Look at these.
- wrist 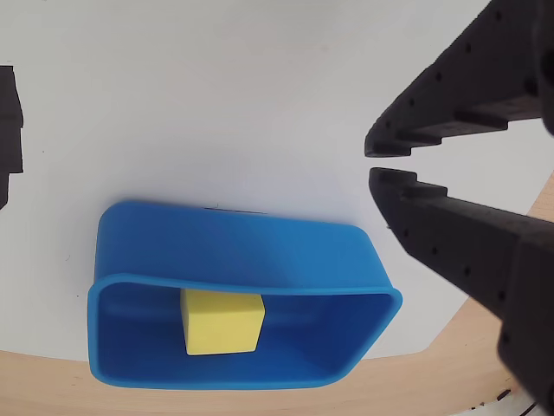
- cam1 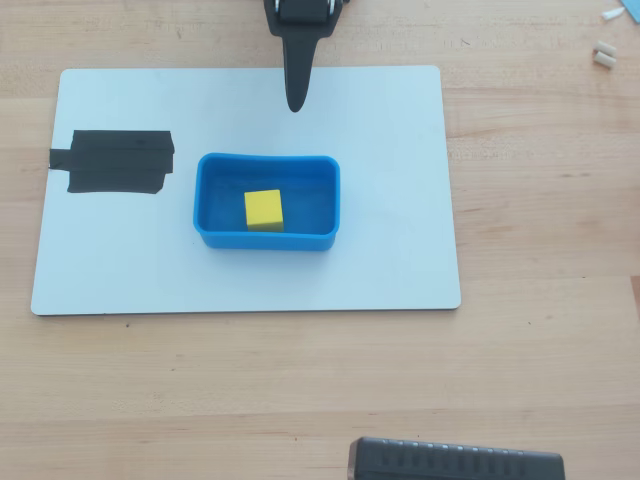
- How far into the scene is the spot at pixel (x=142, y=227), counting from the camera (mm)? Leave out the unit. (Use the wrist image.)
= 258
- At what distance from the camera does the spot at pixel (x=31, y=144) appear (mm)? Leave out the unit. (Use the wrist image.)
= 245
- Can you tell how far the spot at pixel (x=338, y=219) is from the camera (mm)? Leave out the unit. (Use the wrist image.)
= 329
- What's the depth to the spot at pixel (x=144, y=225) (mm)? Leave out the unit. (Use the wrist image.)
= 259
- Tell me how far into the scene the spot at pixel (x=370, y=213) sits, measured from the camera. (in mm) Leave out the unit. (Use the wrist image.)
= 331
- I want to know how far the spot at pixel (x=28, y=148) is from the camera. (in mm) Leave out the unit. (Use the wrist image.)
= 246
